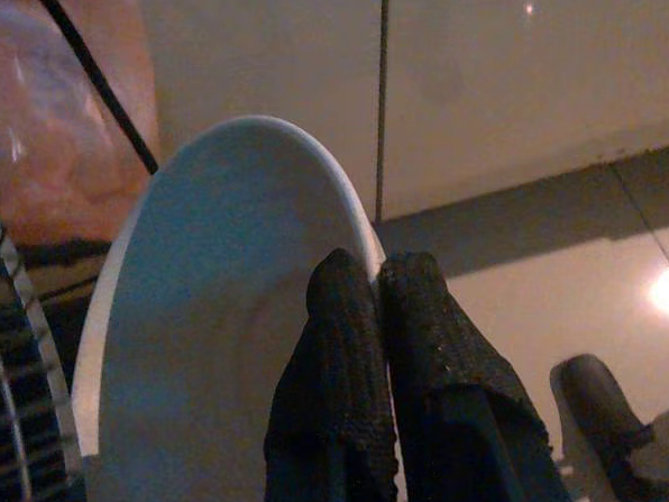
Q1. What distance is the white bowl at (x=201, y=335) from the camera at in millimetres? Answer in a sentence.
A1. The distance between the lens and the white bowl at (x=201, y=335) is 188 mm.

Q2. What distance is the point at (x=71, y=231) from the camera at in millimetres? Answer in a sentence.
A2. The distance between the lens and the point at (x=71, y=231) is 246 mm.

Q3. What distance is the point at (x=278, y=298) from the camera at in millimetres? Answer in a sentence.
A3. The distance between the lens and the point at (x=278, y=298) is 167 mm.

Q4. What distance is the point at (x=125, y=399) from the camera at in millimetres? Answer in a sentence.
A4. The distance between the lens and the point at (x=125, y=399) is 182 mm.

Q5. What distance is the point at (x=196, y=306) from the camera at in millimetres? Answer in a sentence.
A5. The distance between the lens and the point at (x=196, y=306) is 190 mm.

